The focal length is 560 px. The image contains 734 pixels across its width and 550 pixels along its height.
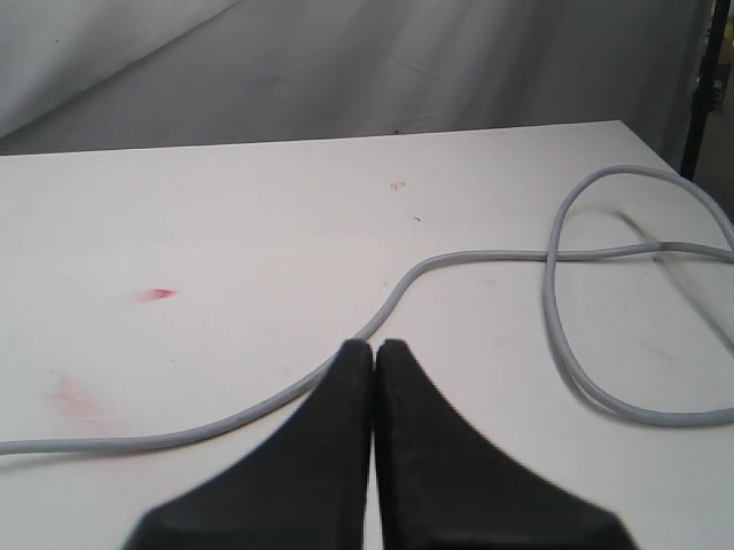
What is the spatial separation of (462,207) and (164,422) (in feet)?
1.045

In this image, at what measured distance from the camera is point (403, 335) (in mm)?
388

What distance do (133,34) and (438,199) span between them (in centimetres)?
59.1

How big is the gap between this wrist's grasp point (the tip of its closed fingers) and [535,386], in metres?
0.253

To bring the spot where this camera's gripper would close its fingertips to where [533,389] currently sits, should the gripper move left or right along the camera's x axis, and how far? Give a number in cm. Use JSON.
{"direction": "right", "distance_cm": 10.1}

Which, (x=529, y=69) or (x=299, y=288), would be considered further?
(x=529, y=69)

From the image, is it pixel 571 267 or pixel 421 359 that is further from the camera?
pixel 571 267

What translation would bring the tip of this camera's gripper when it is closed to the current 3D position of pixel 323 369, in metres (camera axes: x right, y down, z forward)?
(-0.028, 0.043, 0.242)

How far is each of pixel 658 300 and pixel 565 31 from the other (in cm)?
58.4

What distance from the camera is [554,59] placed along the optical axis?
2.874ft

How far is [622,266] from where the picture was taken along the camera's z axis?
0.443 meters

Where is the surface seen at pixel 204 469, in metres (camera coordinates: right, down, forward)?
(-0.087, 0.119, 0.309)

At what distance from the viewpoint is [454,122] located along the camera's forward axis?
3.061 feet

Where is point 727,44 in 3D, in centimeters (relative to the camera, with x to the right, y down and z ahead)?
(51.2, -29.2, 80.5)

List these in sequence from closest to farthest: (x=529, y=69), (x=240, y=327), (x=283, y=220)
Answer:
(x=240, y=327) → (x=283, y=220) → (x=529, y=69)

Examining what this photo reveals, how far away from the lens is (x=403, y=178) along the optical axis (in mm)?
587

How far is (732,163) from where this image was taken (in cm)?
86.8

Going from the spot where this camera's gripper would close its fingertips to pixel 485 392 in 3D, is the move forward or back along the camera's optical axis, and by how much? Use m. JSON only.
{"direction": "forward", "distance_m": 0.225}

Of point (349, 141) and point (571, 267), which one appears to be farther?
point (349, 141)

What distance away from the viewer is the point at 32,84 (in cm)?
88.8

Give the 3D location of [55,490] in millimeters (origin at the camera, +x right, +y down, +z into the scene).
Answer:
(-163, 127, 300)

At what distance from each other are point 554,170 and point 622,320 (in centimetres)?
23.5

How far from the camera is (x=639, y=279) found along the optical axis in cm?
42.9

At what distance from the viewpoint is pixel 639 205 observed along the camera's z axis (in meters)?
0.518

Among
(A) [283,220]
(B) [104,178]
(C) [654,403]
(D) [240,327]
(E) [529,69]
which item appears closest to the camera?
(C) [654,403]

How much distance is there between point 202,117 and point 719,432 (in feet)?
2.771

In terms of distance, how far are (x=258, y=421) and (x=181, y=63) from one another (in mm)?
717
